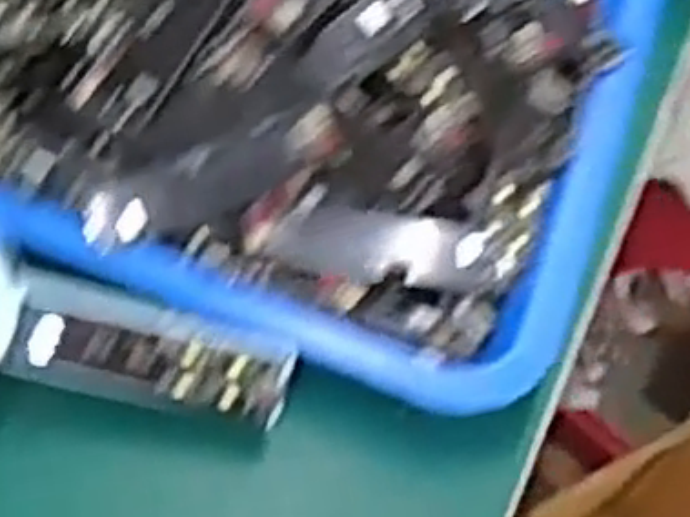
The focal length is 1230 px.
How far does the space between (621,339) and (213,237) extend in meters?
0.940

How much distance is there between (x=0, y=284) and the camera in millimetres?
386

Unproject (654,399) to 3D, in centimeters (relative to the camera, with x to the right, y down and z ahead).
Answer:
(31.5, 14.4, 134.9)

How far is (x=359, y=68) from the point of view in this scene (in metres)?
0.458

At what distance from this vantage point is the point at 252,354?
0.418 m

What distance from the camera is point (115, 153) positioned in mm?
442

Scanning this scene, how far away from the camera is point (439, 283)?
0.444 metres

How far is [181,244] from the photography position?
0.438 meters

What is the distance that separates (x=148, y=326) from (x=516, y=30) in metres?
0.199

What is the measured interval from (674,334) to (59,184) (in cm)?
101.0

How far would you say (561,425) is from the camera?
1168 millimetres

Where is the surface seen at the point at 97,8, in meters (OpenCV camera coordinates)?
(-0.091, -0.093, 0.442)

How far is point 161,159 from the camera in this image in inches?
17.50

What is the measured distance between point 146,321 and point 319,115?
0.098 m

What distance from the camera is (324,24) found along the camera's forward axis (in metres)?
0.458

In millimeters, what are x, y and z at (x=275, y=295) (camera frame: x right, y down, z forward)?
(-25, 13, 433)

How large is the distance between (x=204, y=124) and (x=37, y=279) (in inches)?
3.37

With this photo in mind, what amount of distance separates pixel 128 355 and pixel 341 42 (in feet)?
0.471
